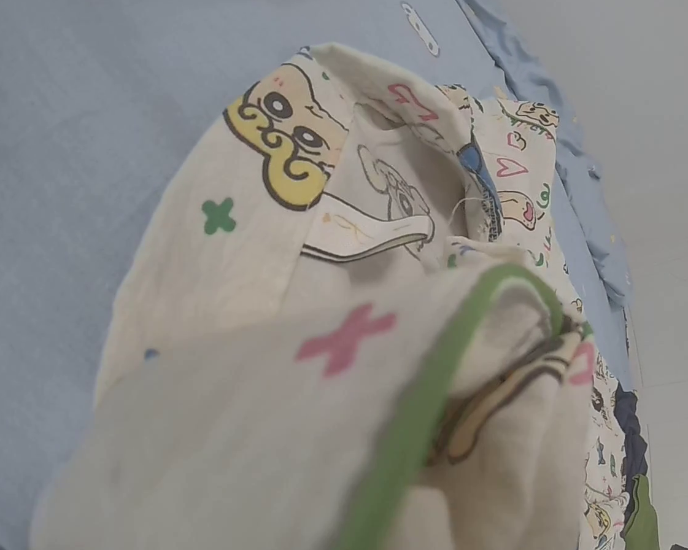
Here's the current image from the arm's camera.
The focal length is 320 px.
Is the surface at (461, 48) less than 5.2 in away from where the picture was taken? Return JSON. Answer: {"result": false}
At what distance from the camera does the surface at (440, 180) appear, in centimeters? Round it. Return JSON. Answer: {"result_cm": 14}
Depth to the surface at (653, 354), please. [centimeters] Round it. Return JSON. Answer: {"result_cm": 74}
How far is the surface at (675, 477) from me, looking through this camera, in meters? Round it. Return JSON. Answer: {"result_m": 0.48}
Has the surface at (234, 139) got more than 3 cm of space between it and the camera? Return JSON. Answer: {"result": true}
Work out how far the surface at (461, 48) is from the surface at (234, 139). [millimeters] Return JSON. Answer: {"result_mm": 338}
